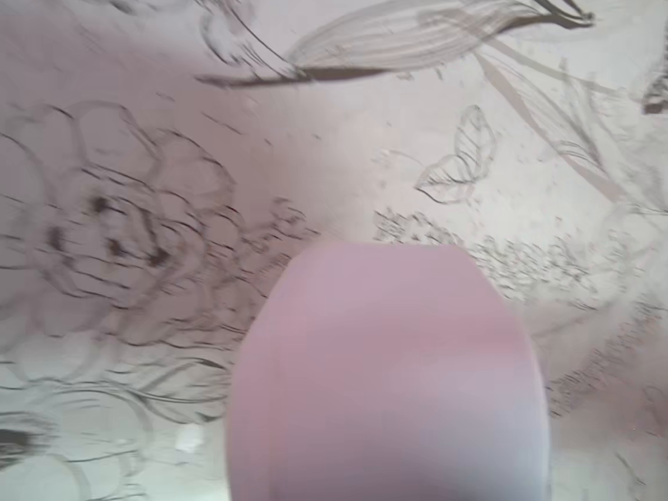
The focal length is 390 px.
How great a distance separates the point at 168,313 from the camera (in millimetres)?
179

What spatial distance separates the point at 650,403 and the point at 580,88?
0.754ft

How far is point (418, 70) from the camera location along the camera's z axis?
0.222m

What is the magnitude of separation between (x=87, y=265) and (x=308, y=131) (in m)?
0.109

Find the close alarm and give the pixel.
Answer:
(386,440)

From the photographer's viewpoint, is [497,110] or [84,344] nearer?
[84,344]

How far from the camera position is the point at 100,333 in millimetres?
172

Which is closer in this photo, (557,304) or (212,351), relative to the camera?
(212,351)

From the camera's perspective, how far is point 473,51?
23.4cm

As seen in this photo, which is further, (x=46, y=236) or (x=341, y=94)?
(x=341, y=94)

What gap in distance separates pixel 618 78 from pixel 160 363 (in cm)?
34.3

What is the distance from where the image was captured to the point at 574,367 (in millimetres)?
252

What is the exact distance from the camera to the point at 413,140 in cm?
21.9

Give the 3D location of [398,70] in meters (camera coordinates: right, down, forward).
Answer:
(0.036, -0.092, 0.218)

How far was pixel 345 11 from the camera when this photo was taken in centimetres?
21.0

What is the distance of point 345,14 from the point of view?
21.0 centimetres

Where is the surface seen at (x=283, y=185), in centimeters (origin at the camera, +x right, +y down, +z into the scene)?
(-2.3, -2.9, 19.6)

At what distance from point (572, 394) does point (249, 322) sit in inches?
8.65
